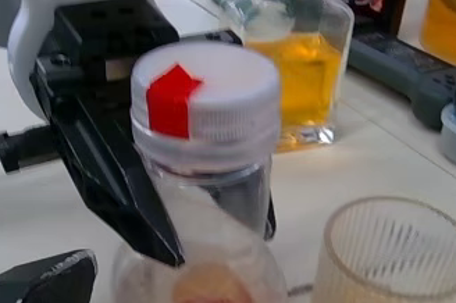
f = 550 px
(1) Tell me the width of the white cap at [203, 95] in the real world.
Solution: 3.6cm
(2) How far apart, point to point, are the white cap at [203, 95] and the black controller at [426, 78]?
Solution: 41.1cm
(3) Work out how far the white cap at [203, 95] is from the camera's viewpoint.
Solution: 12.8cm
